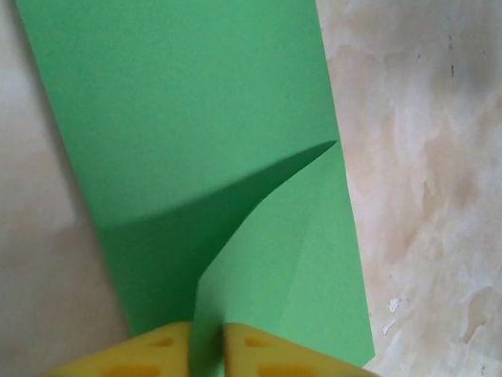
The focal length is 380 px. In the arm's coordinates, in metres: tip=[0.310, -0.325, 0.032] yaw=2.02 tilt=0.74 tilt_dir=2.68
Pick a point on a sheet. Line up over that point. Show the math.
Sheet: at (184, 96)
Where the gripper would land: (208, 341)
Error right in the picture ~ 0.000 m
Error up in the picture ~ 0.063 m
Picture right, in the arm's axes = (cos(yaw), sin(yaw)) = (cos(2.02), sin(2.02)) = (-0.434, 0.901)
Picture up, in the arm's axes = (-sin(yaw), cos(yaw)) = (-0.901, -0.434)
Move = error right * picture right + error up * picture up = 0.000 * (-0.434, 0.901) + 0.063 * (-0.901, -0.434) = (-0.057, -0.027) m
New position = tip + move = (0.310, -0.325) + (-0.057, -0.027) = (0.253, -0.352) m
Distance to move = sqrt((-0.057)**2 + (-0.027)**2) = 0.063 m
Lined up to begin with (within 0.02 m)? 0.063 >= 0.02, so no
